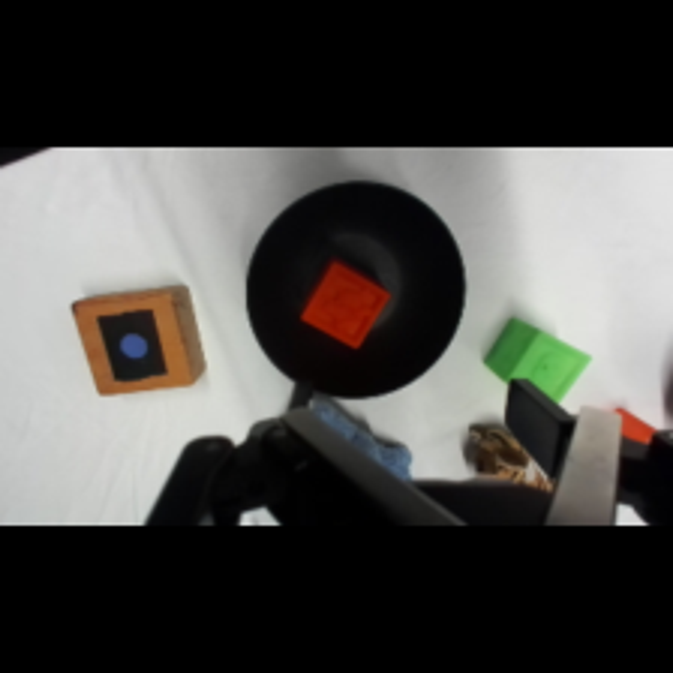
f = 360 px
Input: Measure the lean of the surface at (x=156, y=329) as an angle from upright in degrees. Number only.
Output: 89
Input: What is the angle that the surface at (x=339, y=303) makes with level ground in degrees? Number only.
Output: 1
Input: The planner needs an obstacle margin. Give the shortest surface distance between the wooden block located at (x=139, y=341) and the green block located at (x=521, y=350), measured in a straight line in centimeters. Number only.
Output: 27.5
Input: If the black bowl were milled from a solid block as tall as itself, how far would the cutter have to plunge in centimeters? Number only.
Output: 5.9
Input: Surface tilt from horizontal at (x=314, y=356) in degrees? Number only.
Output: 62
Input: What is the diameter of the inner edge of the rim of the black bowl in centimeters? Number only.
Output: 16.3
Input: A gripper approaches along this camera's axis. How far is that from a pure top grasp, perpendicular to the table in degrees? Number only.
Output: 15
